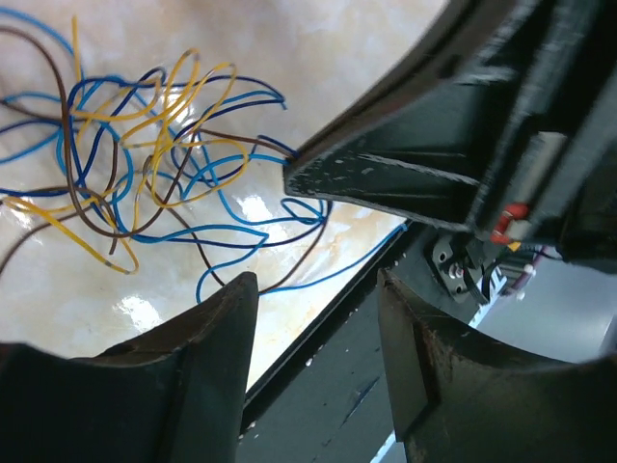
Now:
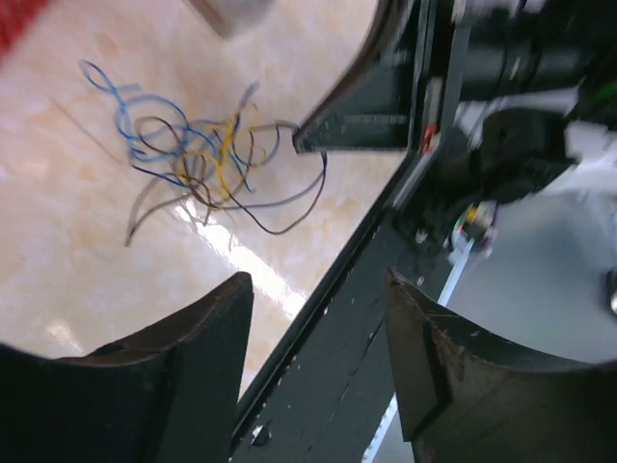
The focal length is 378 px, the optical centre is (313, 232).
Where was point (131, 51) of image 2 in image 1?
out of view
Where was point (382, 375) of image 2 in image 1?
[360, 442]
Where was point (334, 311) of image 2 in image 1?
[320, 361]
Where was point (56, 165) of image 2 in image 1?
out of view
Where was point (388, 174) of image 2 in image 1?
hidden
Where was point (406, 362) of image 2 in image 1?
on the gripper
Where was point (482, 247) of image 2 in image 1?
[513, 286]
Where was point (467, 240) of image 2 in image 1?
[500, 278]
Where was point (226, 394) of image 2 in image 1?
on the gripper
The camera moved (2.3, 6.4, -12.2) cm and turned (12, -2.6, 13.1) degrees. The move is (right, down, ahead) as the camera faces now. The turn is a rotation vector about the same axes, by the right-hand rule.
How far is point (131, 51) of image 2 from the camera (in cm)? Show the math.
In image 1: out of view, so can't triangulate
Depth ≈ 30.9 cm
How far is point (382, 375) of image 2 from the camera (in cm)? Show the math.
In image 1: (360, 442)
Lens distortion: small
Without the rotation = (360, 442) rotated by (-12, 2.6, -13.1) degrees = (450, 541)
Disparity in y = 541 − 375 = 166 px
Pixels from centre = 541 − 232 = 309 px
Depth = (focal length × move down − pixels from centre × move ahead) ÷ disparity = (378 × 6.4 − 309 × (-12.2)) ÷ 166 = (2419.2 − (-3769.8)) ÷ 166 = 6189 ÷ 166 = 37.3 cm
